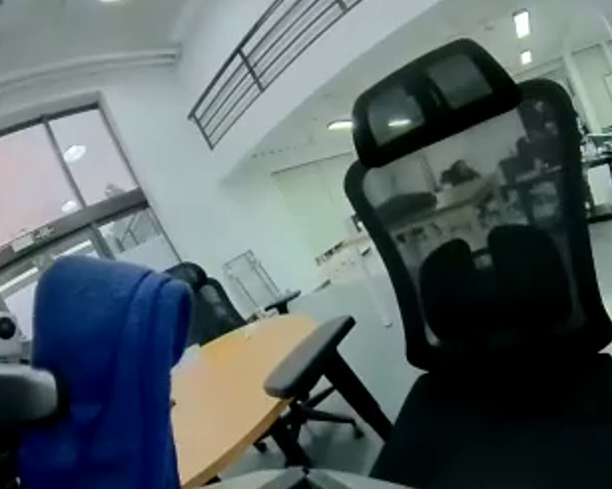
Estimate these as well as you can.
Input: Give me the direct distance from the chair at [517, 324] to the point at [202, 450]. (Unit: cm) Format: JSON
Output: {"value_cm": 67.6}
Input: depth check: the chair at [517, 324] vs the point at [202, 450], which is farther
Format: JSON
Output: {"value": "chair at [517, 324]"}
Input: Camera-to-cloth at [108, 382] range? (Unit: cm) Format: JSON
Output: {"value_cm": 11.3}
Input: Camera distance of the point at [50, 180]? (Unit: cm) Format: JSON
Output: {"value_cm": 360.8}
